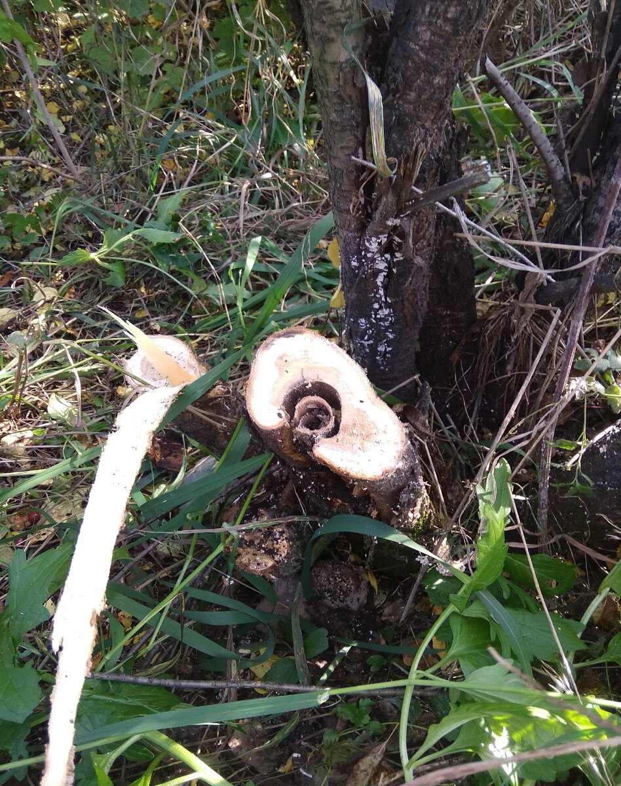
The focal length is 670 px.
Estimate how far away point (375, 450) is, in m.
0.538
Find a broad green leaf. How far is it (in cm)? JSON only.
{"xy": [205, 716], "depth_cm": 52.0}
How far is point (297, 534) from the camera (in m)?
0.656
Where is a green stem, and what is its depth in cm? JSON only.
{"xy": [411, 692], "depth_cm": 50.8}
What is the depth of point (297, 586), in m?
0.676
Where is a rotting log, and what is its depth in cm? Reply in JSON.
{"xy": [333, 422], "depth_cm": 54.3}
